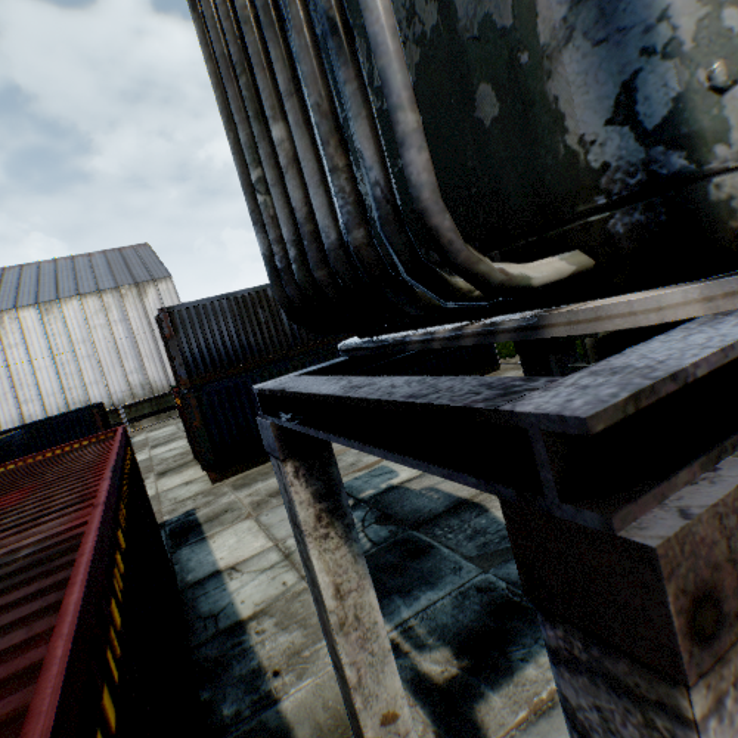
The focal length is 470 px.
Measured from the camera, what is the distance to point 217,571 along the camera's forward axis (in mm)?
8912

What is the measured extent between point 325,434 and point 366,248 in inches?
28.8

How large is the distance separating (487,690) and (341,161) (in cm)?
521

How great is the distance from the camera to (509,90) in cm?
154

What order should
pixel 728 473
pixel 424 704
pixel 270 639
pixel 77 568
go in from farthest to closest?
pixel 270 639
pixel 424 704
pixel 77 568
pixel 728 473

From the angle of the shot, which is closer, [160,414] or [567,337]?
[567,337]

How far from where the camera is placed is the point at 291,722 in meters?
5.09

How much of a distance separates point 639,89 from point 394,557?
7.49 metres

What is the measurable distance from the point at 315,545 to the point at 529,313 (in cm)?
182

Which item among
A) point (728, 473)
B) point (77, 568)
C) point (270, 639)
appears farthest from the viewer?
point (270, 639)

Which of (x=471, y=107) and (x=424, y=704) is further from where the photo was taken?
(x=424, y=704)

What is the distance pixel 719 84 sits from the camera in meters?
1.23

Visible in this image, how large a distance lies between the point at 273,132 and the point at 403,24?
2.23 feet

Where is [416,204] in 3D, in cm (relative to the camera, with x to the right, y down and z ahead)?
(12, -44, 124)

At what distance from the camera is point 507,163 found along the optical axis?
5.38ft

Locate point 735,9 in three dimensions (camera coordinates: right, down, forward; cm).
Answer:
(94, -92, 119)

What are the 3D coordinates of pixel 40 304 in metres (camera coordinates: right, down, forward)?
(-25.49, -5.03, 35.69)

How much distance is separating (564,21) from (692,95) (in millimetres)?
416

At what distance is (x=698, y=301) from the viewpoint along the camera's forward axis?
1225 millimetres

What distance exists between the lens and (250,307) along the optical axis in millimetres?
17916

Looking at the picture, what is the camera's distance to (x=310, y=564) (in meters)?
2.80

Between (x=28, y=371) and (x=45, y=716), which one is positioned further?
(x=28, y=371)

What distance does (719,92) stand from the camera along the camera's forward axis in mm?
1229
